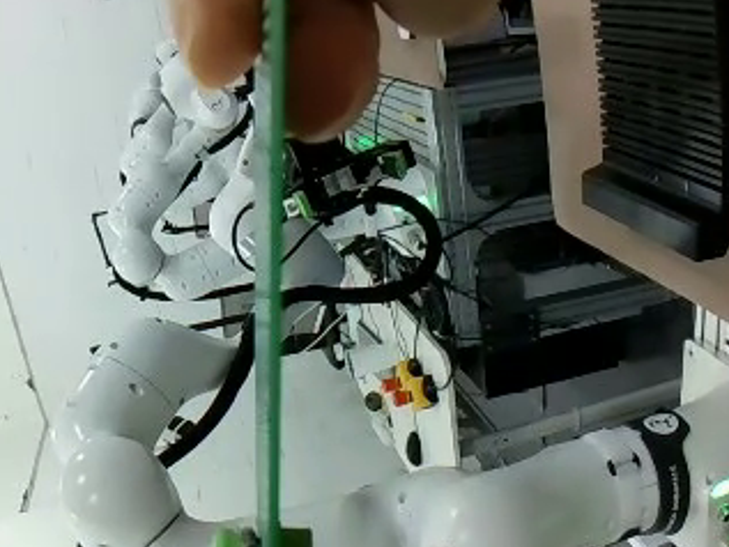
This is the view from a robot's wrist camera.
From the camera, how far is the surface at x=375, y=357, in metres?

Approximately 2.567m.

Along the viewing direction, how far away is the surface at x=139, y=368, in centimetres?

About 80.7cm.

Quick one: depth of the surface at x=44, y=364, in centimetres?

I'd estimate 517.3cm.

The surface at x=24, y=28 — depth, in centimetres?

446.6cm from the camera.

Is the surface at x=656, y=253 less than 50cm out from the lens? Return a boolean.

False

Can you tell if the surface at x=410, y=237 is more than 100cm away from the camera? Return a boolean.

True

